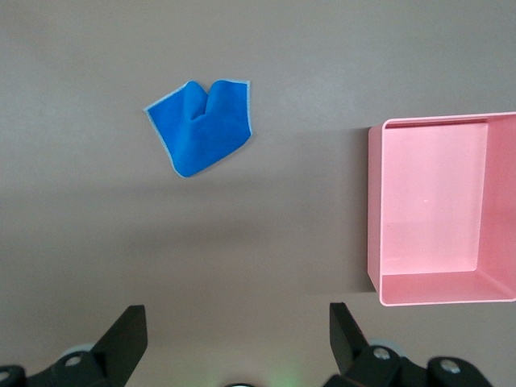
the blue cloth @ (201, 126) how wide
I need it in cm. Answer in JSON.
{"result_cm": 18.5}

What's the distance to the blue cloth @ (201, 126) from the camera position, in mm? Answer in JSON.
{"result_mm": 524}

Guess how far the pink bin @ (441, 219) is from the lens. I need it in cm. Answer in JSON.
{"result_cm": 61.4}

